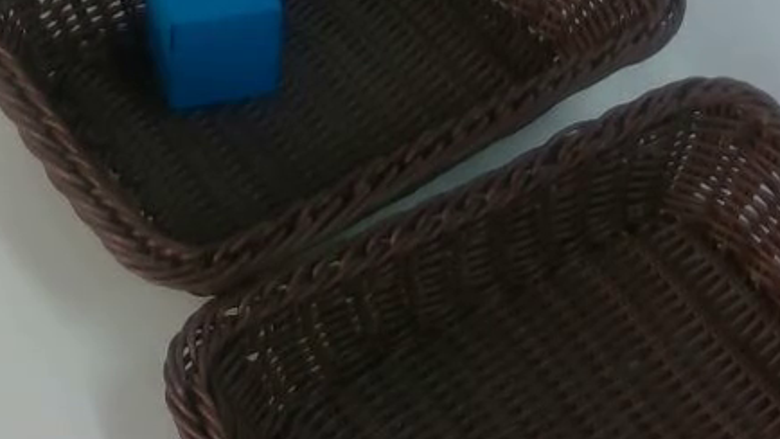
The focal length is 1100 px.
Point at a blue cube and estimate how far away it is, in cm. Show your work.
Pixel: (211, 22)
Edges: (149, 33), (281, 16)
Size in pixels = sqrt((281 - 149)^2 + (33 - 16)^2) = 133 px
Real size ≈ 5.7 cm
Depth = focal length * real size / size in pixels = 1100 * 5.7 / 133 = 47.1 cm
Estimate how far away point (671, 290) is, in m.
0.481
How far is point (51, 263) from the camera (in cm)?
47.5
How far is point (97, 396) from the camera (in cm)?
44.5
